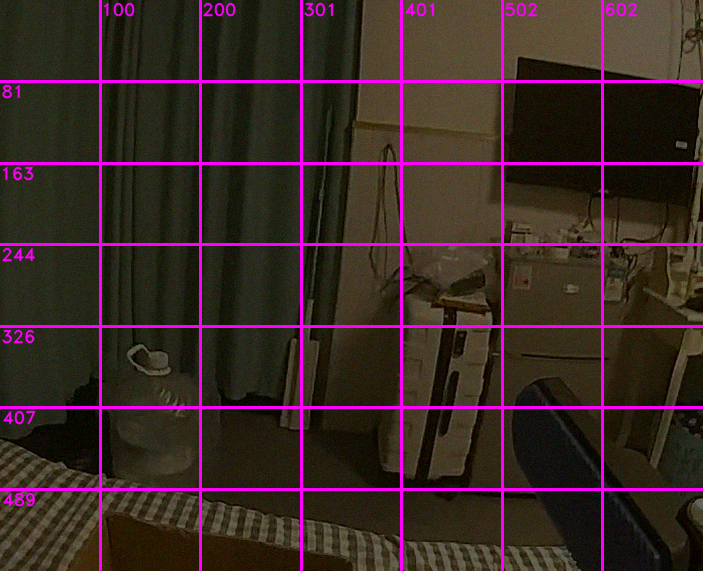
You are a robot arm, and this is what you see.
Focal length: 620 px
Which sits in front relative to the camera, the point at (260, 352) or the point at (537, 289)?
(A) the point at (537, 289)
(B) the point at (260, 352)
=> A
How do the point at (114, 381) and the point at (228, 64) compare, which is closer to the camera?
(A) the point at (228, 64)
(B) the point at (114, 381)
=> B
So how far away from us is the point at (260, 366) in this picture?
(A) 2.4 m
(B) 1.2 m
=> A
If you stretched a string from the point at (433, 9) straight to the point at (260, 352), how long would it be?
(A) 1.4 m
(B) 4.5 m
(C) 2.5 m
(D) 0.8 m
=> A
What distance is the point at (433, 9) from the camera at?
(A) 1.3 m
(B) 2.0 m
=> B
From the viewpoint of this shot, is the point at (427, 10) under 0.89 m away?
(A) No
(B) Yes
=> A
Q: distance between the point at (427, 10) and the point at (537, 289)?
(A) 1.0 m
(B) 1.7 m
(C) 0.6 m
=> A
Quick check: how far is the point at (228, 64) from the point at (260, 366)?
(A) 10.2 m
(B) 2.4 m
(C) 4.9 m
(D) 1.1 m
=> D
